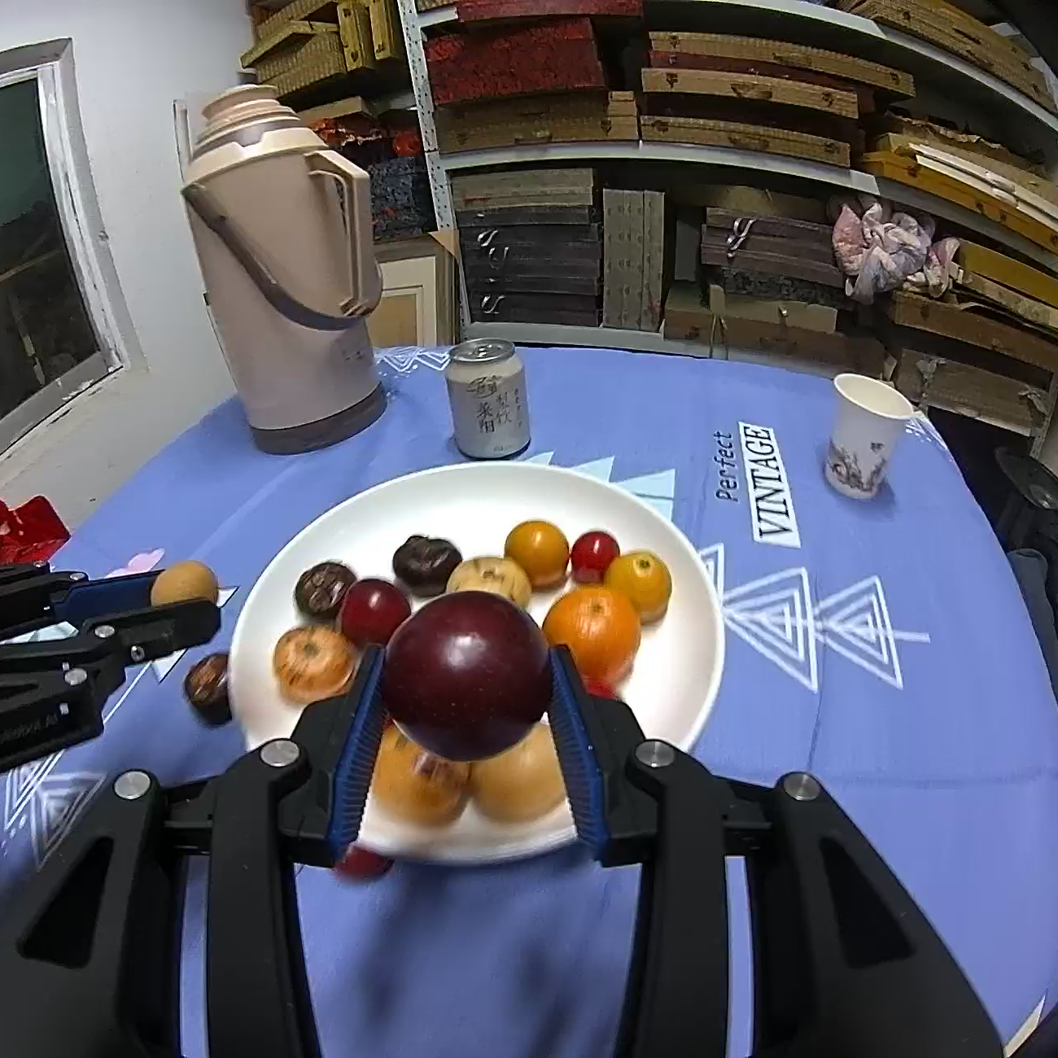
If the image is covered over from the top downward, is the beige thermos jug hidden before the dark red plum?
A) no
B) yes
B
If x-coordinates increased from the right edge toward the left edge, would the dark brown fruit at pixel column 207, row 688 have a higher x-coordinate than the paper cup?
A) no
B) yes
B
Suppose I flip the picture like a mirror. Where does the dark brown fruit at pixel column 207, row 688 land relative to the paper cup: left or right?
A) right
B) left
A
Between the dark red plum and the beige thermos jug, which would min() with key set to pixel x return, the beige thermos jug or the dark red plum?
A) the dark red plum
B) the beige thermos jug
B
Which half of the frame is the better place to drop a tool that must not touch the small red fruit at pixel column 364, row 861, right or left?
A) right
B) left
A
If the beige thermos jug is the target, which direction of camera turn would correct the aim, left or right?
A) right
B) left
B
